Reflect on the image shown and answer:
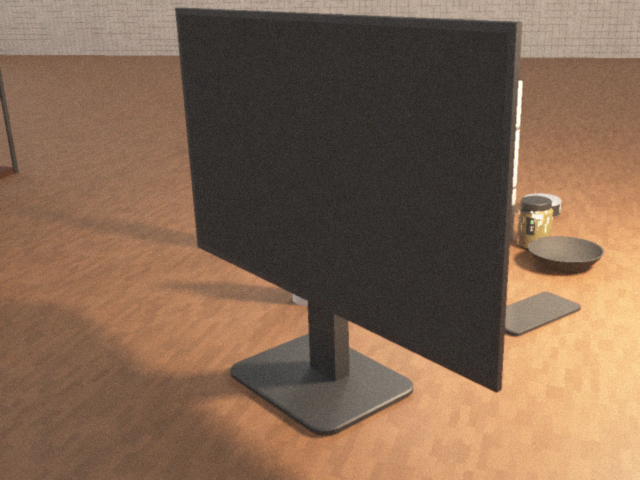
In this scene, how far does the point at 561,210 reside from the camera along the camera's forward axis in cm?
169.6

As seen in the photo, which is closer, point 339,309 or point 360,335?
point 339,309

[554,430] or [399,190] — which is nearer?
[399,190]

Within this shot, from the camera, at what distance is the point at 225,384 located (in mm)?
1038

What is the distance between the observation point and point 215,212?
1.14m

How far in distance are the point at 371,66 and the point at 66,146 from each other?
190.6 centimetres

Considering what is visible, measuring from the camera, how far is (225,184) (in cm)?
109.5

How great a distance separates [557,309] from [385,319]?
1.437 ft

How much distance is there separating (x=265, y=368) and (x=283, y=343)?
0.248 feet

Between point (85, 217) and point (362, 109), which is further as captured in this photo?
point (85, 217)

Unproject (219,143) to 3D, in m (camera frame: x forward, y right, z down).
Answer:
(1.080, -0.143, -0.138)

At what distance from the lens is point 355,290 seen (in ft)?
3.01

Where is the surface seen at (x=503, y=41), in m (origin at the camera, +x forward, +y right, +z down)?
(0.666, 0.161, -0.174)

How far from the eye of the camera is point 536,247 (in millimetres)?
1424

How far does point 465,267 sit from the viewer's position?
768 millimetres

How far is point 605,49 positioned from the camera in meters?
4.12

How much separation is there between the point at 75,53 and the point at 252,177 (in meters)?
4.60
